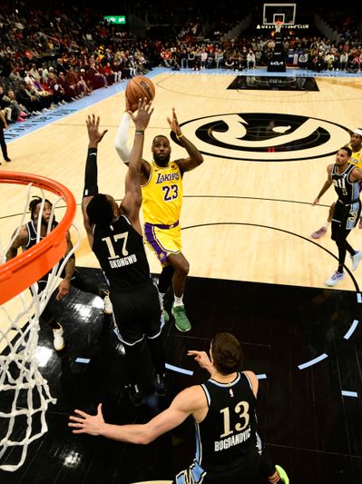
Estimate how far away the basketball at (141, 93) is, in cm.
392.3
